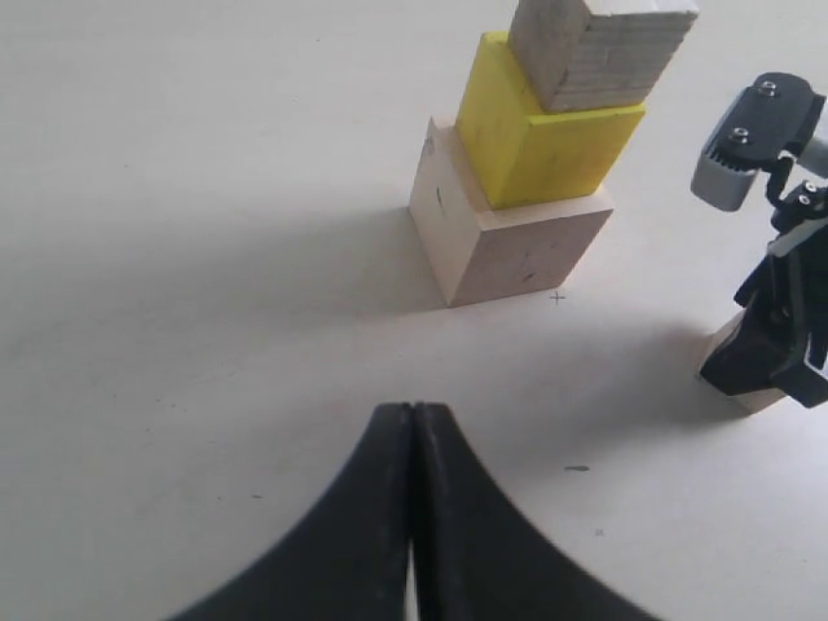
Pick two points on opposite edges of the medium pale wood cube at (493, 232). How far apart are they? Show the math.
Physical size: about 10.7 cm
Edge pixels: (412, 197), (573, 267)
Size in pixels = sqrt((573 - 412)^2 + (267 - 197)^2) = 176 px
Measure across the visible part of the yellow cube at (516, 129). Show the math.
Physical size: about 8.2 cm
Edge pixels: (462, 101), (605, 175)
Size in pixels = sqrt((605 - 462)^2 + (175 - 101)^2) = 161 px
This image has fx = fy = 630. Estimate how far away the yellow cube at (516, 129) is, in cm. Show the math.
Distance = focal length * physical size / size in pixels = 630 * 8.2 / 161 = 32.1 cm
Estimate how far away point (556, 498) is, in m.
0.33
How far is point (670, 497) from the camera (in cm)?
33.9
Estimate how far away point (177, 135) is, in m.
0.41
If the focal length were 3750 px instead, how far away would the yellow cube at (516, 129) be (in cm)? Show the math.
Distance = focal length * physical size / size in pixels = 3750 * 8.2 / 161 = 191.0 cm
